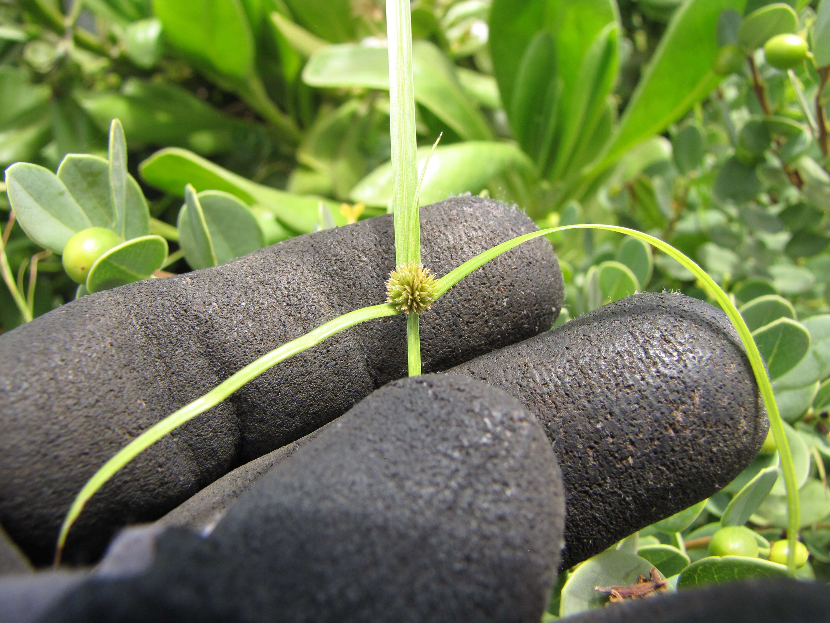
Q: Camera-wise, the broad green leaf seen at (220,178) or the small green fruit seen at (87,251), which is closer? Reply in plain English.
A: the small green fruit
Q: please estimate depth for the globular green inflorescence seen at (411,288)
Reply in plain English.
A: 8.6 centimeters or so.
